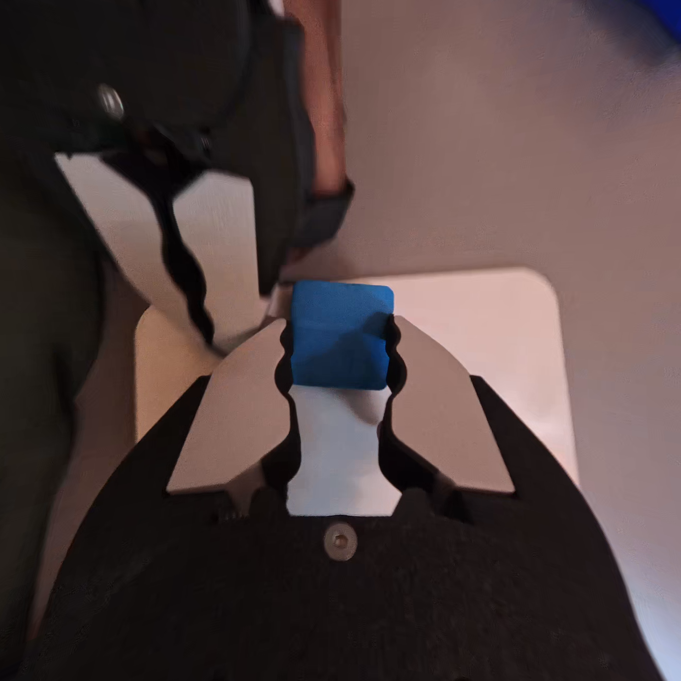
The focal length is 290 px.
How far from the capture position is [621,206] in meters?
0.162

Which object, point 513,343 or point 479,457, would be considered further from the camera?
point 513,343

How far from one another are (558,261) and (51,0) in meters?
0.208

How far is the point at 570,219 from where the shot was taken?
16.1cm

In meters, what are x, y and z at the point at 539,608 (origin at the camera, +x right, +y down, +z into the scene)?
(0.029, 0.039, 0.042)

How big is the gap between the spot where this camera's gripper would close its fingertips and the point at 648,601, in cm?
21.3

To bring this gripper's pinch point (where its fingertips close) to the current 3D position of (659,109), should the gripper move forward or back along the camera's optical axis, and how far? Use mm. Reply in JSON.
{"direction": "forward", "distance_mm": 21}

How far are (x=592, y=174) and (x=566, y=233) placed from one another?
38 millimetres

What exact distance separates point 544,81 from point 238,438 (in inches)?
9.69

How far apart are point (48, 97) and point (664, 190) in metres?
0.273

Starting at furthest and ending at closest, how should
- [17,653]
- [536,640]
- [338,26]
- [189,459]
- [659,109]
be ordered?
[659,109] → [17,653] → [338,26] → [189,459] → [536,640]

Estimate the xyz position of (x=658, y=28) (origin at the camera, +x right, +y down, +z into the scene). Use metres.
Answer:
(0.188, -0.184, 0.169)

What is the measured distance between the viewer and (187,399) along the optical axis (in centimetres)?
8.4

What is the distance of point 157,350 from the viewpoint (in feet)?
0.505

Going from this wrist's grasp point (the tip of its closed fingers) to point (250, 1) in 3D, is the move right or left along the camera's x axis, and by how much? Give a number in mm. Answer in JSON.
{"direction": "left", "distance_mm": 18}

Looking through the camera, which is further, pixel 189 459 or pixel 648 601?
pixel 648 601

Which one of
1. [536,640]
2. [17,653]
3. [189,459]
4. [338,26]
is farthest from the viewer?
[17,653]

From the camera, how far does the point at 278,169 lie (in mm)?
75

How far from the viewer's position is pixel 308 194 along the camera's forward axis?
85mm

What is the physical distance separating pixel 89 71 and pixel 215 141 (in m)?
0.028

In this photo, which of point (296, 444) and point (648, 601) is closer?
point (296, 444)

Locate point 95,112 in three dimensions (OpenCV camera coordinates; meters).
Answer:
(-0.061, -0.057, 0.072)

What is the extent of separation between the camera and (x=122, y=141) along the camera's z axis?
87mm

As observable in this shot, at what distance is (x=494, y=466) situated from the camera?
6.6 centimetres

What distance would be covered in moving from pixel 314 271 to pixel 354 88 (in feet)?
0.363

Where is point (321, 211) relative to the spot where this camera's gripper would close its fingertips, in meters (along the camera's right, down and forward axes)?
(-0.007, -0.038, -0.041)

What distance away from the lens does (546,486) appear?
0.062 m
